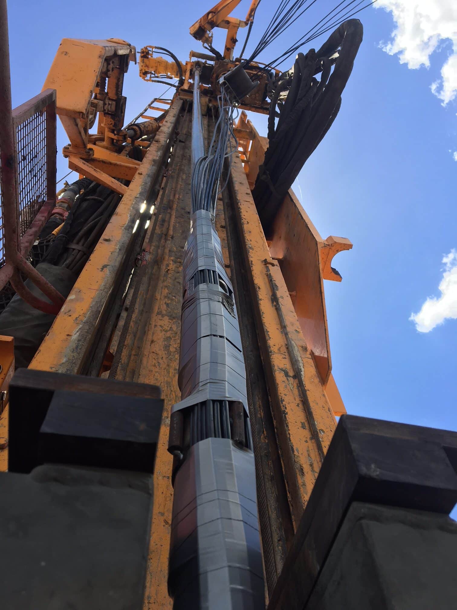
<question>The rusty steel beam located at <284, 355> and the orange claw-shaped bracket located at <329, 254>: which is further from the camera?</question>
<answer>the orange claw-shaped bracket</answer>
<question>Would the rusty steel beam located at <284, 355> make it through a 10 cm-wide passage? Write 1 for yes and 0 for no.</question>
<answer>0</answer>
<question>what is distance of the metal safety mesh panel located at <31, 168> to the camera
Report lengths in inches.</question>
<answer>90.0 in</answer>
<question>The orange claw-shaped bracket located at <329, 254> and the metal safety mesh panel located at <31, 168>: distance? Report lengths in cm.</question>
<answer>156.9 cm</answer>
